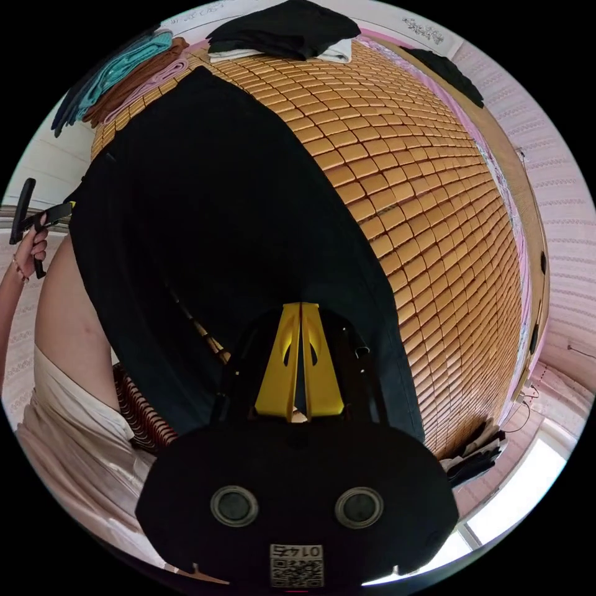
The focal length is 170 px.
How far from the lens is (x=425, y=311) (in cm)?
19.1

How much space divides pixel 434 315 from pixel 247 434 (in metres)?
0.25

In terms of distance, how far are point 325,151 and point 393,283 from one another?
156 mm

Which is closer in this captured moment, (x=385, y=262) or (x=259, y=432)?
(x=259, y=432)

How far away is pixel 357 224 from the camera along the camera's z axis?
0.503 ft

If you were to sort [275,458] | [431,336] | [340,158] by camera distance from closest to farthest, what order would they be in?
[275,458], [340,158], [431,336]

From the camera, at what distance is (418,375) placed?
8.22 inches

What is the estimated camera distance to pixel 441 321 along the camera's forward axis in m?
0.20

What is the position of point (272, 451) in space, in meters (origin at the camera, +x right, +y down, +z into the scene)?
(-0.008, 0.043, 0.041)

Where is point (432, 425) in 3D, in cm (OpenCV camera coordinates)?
(26.7, 24.1, 23.7)

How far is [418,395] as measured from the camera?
21.7cm

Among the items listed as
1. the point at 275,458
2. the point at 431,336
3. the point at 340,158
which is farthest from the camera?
the point at 431,336

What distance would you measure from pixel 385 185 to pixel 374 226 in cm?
5.4

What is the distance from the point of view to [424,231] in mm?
170

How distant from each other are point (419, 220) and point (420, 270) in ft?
0.20

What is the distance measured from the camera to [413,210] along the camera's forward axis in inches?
6.37

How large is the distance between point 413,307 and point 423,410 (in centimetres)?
20.0

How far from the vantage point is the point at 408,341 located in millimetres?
194

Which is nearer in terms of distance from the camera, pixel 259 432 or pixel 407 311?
pixel 259 432

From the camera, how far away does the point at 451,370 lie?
0.738ft

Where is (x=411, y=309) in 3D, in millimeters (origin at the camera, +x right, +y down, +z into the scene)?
(135, 6, 186)

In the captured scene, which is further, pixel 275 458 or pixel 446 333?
pixel 446 333

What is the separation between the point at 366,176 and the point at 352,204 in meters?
0.04
